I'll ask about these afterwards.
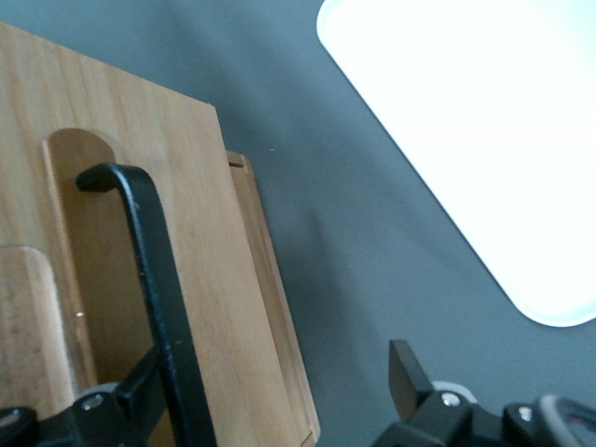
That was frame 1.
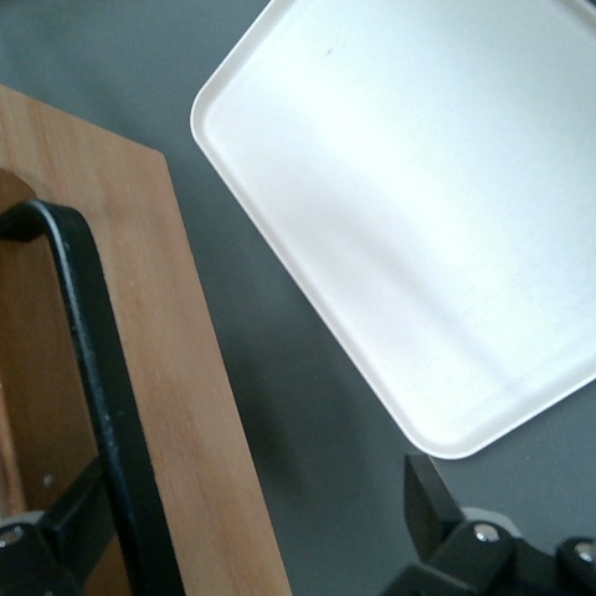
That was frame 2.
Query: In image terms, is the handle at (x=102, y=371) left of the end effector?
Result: yes
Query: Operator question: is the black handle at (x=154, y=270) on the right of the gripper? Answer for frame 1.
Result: no
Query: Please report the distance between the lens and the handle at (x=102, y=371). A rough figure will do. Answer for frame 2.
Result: 13 cm
